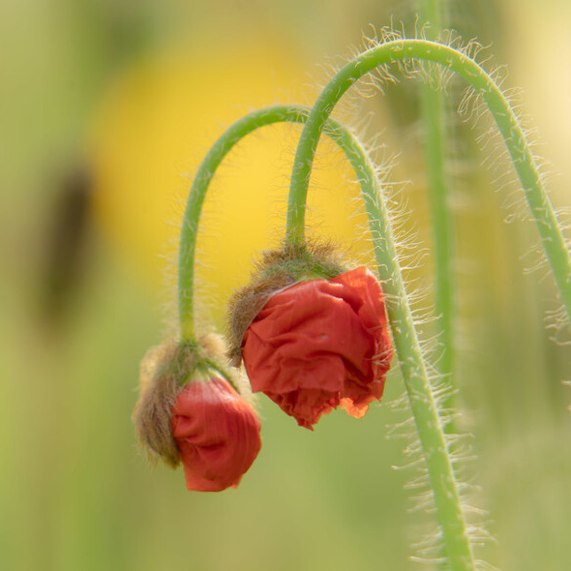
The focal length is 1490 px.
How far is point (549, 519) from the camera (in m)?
0.30
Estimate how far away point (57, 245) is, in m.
0.30
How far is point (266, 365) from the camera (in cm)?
17.3
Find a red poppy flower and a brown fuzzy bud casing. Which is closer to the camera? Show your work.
Red poppy flower: at (320, 346), depth ≈ 16.8 cm
Brown fuzzy bud casing: at (167, 389), depth ≈ 19.0 cm
Compare the depths: 16.8 < 19.0
Answer: red poppy flower
